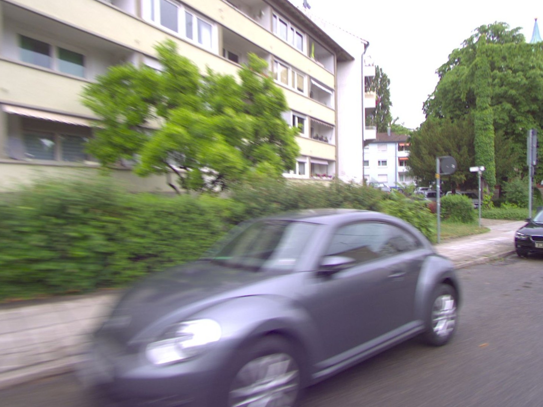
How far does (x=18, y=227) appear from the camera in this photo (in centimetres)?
533

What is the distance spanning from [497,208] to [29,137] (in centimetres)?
2651

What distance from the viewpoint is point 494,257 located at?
10.1 m

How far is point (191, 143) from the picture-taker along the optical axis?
29.8 feet

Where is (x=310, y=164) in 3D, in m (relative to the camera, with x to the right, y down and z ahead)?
(2.81, -2.63, 26.39)

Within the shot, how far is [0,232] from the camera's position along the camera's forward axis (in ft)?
18.0

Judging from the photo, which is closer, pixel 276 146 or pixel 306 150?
pixel 276 146

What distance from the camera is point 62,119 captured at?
1193 centimetres

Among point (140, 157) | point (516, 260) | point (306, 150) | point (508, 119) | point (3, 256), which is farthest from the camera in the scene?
point (508, 119)

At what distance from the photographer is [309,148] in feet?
85.7

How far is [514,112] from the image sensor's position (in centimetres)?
2917

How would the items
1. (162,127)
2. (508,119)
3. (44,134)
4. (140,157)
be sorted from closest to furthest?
(162,127) < (140,157) < (44,134) < (508,119)

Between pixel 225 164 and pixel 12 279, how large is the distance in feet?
15.0

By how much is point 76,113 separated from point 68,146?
6.54 ft

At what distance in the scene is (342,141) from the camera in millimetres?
32461

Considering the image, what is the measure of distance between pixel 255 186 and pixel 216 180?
3763 mm

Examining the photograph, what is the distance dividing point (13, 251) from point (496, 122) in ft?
112

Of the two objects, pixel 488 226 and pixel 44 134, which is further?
pixel 488 226

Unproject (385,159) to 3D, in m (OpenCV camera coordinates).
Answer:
(21.80, -8.08, 70.79)

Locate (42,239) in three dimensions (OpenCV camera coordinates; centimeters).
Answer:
(-335, 51, 551)

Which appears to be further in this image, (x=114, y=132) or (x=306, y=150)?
(x=306, y=150)

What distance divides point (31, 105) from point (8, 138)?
1.16 meters

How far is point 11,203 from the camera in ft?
18.1
